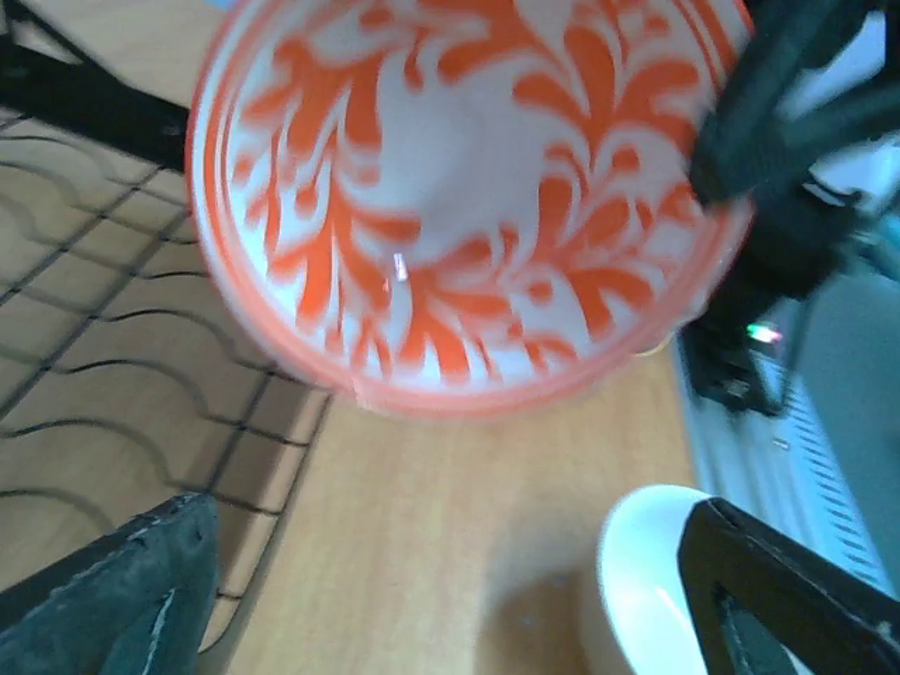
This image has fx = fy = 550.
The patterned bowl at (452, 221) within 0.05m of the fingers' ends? No
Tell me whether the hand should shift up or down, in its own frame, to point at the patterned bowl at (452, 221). Up
